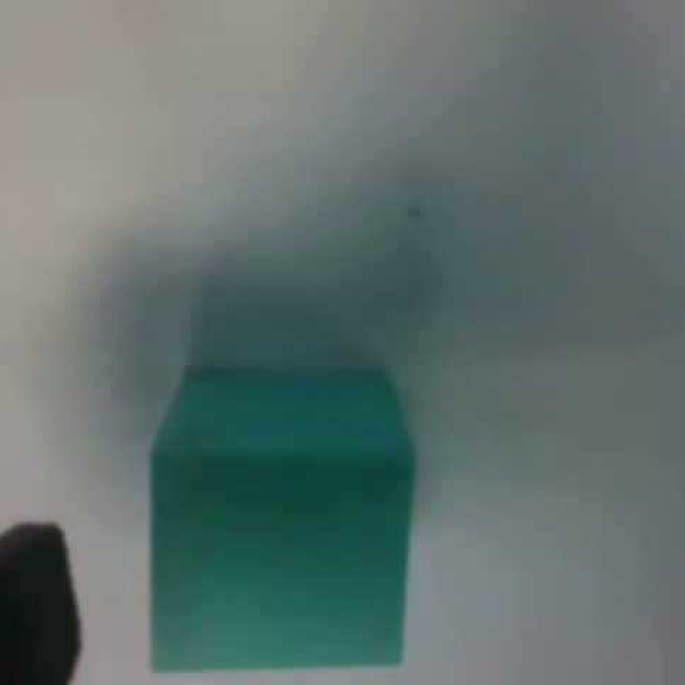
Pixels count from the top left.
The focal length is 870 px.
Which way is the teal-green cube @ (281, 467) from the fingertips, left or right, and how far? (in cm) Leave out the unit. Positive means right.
-1.8

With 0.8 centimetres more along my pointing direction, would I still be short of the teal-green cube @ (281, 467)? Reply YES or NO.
YES

